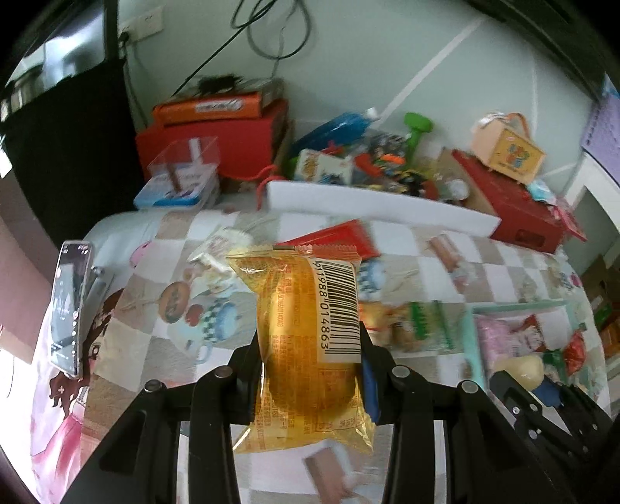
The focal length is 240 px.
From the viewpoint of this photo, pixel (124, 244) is 27.5cm away.
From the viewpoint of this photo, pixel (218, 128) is 35.2cm away.
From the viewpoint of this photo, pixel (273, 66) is 39.0cm away.
